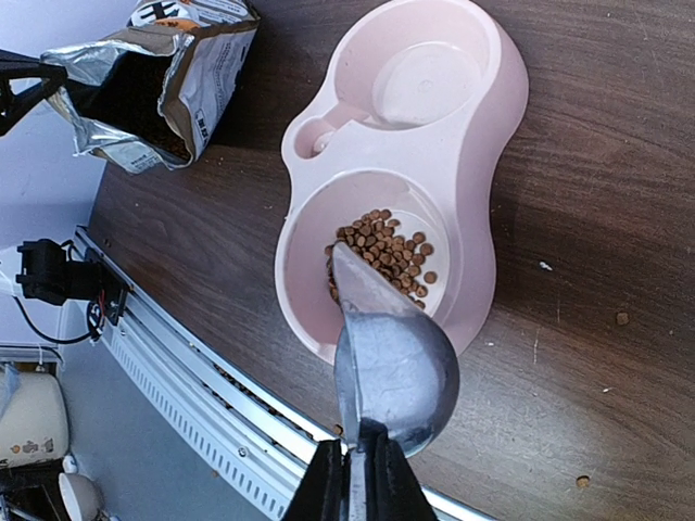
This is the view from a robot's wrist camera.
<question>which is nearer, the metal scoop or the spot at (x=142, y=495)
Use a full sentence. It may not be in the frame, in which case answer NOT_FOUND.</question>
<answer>Between the metal scoop and the spot at (x=142, y=495), the one that comes first in depth is the metal scoop.</answer>
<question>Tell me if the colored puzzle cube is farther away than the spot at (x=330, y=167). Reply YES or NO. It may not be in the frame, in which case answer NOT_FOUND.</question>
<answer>NOT_FOUND</answer>
